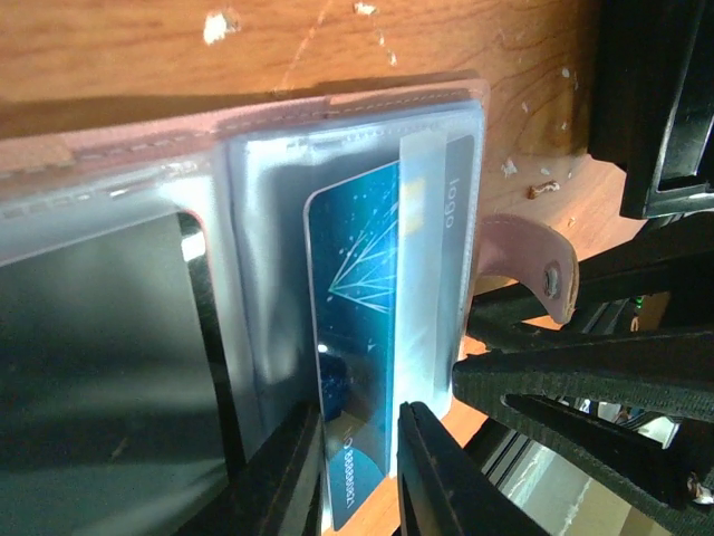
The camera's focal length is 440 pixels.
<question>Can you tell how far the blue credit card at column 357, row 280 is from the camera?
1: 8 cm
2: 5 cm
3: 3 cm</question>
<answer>1</answer>
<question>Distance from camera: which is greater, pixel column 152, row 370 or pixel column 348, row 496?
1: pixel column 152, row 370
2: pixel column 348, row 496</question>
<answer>2</answer>
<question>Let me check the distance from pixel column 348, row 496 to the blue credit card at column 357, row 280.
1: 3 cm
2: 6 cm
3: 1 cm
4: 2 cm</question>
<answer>2</answer>
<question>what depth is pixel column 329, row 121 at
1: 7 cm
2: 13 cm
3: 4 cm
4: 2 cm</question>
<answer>1</answer>
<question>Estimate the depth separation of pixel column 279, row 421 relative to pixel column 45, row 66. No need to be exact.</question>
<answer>4 cm</answer>
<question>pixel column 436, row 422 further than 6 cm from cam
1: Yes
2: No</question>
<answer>1</answer>
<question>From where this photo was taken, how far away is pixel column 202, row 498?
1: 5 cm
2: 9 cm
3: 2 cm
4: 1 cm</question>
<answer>2</answer>
